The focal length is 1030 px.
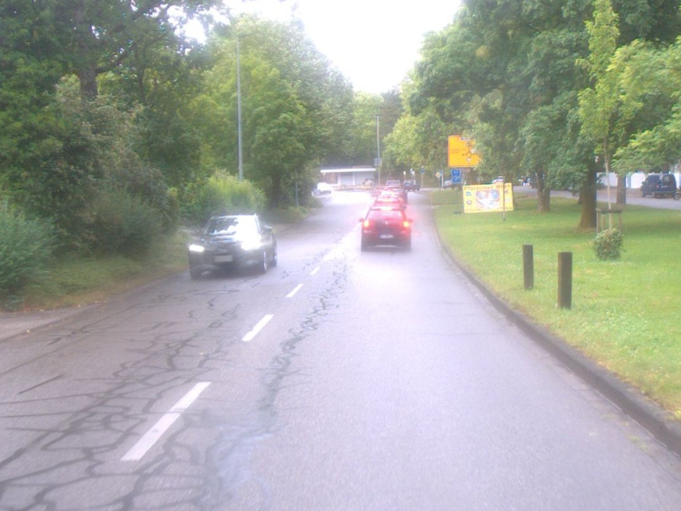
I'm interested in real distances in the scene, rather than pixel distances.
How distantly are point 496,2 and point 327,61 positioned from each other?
2329 centimetres

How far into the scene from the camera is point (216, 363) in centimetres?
1034

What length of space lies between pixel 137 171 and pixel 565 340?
1847 centimetres

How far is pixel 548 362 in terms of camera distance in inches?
403

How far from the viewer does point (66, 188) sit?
20646 millimetres

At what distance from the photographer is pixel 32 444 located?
7002mm

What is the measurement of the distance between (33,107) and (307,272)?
822cm

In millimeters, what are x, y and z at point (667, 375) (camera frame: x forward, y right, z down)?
(8177, 2622, 915)

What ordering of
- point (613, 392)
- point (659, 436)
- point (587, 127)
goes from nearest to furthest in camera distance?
point (659, 436) → point (613, 392) → point (587, 127)

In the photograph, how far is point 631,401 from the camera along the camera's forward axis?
8.01 metres

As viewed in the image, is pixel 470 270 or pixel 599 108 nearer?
pixel 470 270

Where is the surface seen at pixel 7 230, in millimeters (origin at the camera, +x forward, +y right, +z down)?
(18057, -5748, -416)

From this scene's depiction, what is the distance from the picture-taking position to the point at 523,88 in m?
40.5

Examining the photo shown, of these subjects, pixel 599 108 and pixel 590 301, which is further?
pixel 599 108

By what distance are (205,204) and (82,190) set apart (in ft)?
66.2

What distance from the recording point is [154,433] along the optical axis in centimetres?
711

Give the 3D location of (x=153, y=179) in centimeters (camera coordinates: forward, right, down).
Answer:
(2777, -502, -196)

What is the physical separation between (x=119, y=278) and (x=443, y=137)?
48105 mm

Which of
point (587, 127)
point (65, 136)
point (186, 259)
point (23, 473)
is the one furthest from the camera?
point (587, 127)

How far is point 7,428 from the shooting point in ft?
25.3

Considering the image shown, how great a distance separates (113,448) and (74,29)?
47.8 ft

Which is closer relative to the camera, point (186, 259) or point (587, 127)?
point (186, 259)

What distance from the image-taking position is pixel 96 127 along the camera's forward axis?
2107 centimetres
